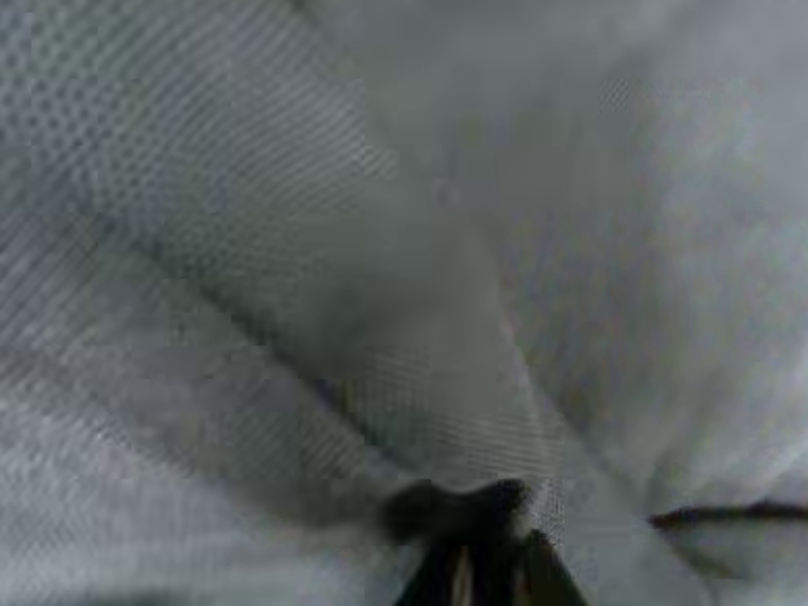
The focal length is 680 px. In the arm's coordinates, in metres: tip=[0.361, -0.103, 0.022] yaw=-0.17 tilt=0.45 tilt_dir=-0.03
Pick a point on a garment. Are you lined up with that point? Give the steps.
Garment: at (652, 230)
Where the gripper would land: (417, 447)
Offset right in the image ≈ 0.053 m
Offset up in the image ≈ 0.032 m
Image right, in the arm's axes = (cos(yaw), sin(yaw)) = (cos(-0.17), sin(-0.17)) = (0.986, -0.169)
Image up, in the arm's axes = (-sin(yaw), cos(yaw)) = (0.169, 0.986)
Move = offset right · image right + offset up · image up = 0.053 · (0.986, -0.169) + 0.032 · (0.169, 0.986) = (0.058, 0.023) m
Target = tip + move = (0.361, -0.103) + (0.058, 0.023) = (0.419, -0.080) m
Distance to move = √(0.058² + 0.023²) = 0.062 m
Lined up (within 0.02 m)? 0.062 ≥ 0.02, so no
